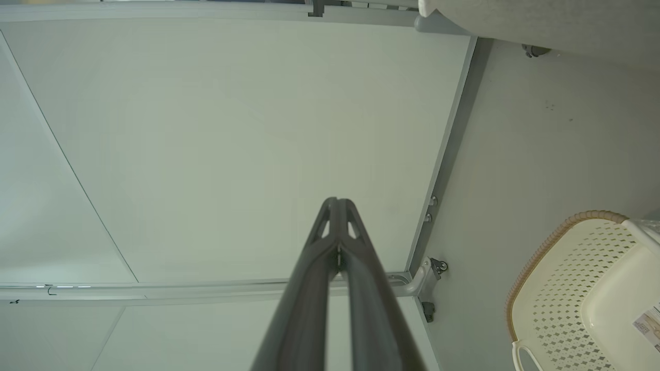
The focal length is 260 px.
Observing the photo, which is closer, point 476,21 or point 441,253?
point 476,21

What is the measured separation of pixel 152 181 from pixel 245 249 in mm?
401

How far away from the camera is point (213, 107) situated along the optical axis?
0.70m

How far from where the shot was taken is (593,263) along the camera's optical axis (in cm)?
38.4

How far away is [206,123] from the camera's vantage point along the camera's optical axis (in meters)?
0.72

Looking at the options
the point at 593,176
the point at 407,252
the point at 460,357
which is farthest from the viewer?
the point at 407,252

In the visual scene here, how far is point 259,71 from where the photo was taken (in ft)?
2.17

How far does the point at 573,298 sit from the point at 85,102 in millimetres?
1188

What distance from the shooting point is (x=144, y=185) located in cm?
80.6

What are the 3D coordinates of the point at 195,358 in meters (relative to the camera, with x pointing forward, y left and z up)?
(0.808, 0.437, -0.564)

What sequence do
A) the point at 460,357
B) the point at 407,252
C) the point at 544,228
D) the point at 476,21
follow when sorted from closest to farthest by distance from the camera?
the point at 476,21
the point at 544,228
the point at 460,357
the point at 407,252

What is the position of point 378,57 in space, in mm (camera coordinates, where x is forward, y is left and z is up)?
(663, -129, 338)

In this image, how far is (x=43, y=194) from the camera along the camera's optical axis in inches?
30.95

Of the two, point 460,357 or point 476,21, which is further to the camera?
point 460,357

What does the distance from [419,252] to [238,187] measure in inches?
31.50

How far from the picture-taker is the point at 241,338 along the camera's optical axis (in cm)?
85.5

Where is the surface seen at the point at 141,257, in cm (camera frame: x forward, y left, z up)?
(97.1, 73.6, -28.0)

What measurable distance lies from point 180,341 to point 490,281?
1007 mm

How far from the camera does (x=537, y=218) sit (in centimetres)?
55.4

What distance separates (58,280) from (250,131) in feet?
3.58

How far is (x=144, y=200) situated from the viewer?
834 mm

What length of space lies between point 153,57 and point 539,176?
961mm

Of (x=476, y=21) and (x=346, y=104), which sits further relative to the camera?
(x=346, y=104)
